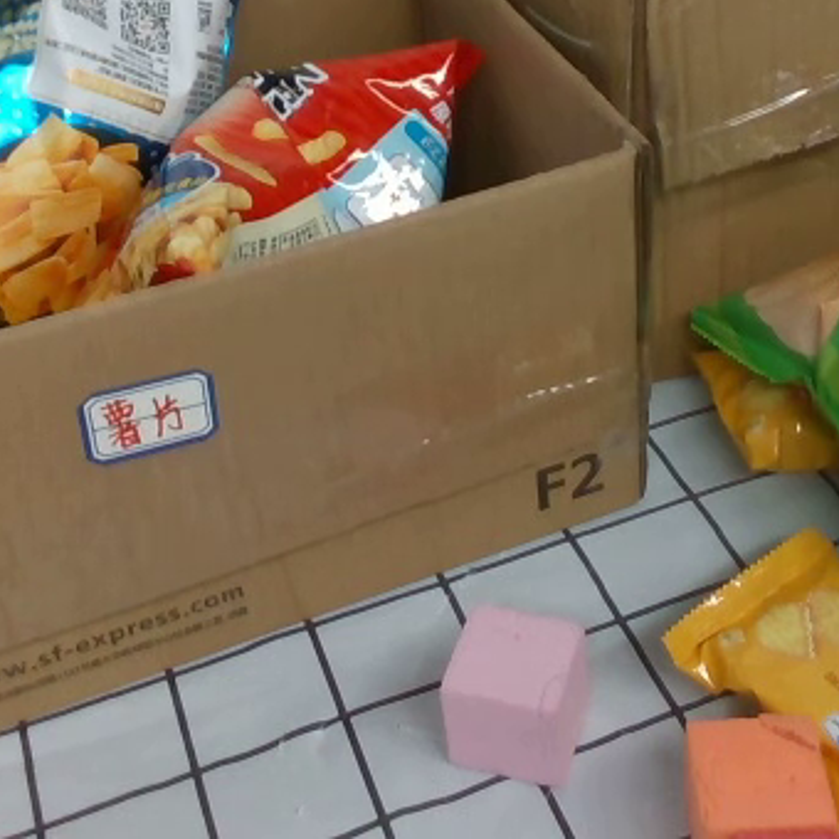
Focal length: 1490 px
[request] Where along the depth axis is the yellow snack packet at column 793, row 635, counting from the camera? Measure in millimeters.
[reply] It's roughly 453 millimeters from the lens.
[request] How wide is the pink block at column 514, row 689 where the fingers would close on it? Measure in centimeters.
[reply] That'd be about 4.5 centimeters.
